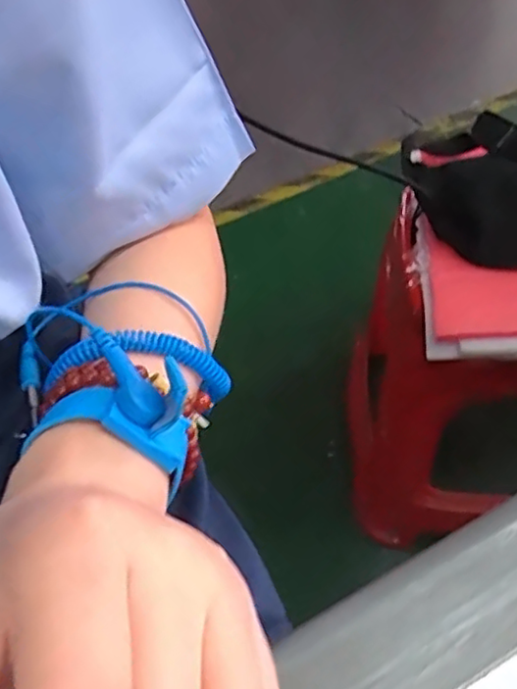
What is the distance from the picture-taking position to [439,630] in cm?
17.9

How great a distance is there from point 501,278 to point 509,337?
2.94 inches

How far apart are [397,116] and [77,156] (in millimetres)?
1534

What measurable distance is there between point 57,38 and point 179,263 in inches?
5.02

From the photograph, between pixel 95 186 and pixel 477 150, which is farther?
pixel 477 150

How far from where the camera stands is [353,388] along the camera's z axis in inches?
38.73

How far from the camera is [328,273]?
162.7cm

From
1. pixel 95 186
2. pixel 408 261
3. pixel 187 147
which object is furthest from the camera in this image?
pixel 408 261

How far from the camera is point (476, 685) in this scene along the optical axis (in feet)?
0.554

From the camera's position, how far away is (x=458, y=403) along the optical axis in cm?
79.0

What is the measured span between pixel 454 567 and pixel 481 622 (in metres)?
0.017

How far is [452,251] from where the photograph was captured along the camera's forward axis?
25.42 inches

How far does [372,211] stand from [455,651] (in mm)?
1376

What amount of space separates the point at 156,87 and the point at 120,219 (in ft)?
0.189

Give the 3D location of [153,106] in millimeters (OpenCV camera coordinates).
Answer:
(-42, -98, 271)

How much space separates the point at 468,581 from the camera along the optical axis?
0.184 metres

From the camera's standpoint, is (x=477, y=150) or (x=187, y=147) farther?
(x=477, y=150)

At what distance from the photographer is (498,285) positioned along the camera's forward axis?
2.032ft

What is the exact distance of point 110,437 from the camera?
213 millimetres

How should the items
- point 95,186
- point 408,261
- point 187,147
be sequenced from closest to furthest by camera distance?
point 95,186 < point 187,147 < point 408,261

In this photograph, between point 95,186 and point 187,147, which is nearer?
point 95,186

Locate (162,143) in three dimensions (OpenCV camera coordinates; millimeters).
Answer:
(-41, -86, 282)

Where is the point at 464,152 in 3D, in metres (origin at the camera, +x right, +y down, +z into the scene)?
(0.221, -0.206, 0.670)
